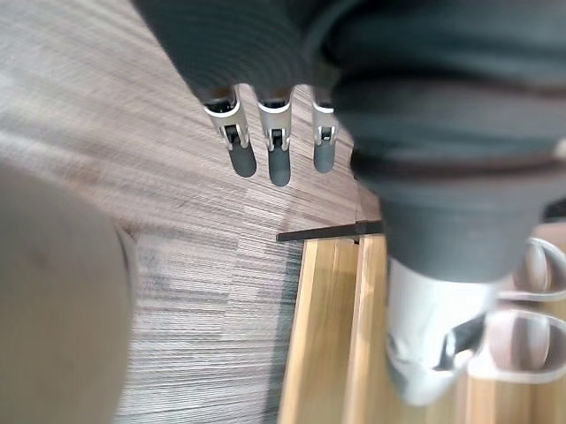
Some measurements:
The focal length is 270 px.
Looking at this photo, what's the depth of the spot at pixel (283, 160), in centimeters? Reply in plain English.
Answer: In this image, the depth of the spot at pixel (283, 160) is roughly 15.7 centimeters.
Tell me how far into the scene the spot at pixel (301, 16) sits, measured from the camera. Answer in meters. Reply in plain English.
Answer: The camera sees the spot at pixel (301, 16) at a depth of 0.050 meters.
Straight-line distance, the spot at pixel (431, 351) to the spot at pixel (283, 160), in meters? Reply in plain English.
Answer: The segment joining the spot at pixel (431, 351) and the spot at pixel (283, 160) has a length of 0.119 meters.
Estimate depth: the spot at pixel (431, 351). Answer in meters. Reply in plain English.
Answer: The spot at pixel (431, 351) lies at roughly 0.068 meters from the camera.
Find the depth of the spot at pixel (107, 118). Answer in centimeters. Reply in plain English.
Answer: The spot at pixel (107, 118) has a depth from the camera of 47.7 centimeters.
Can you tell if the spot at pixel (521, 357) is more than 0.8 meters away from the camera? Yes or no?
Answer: no
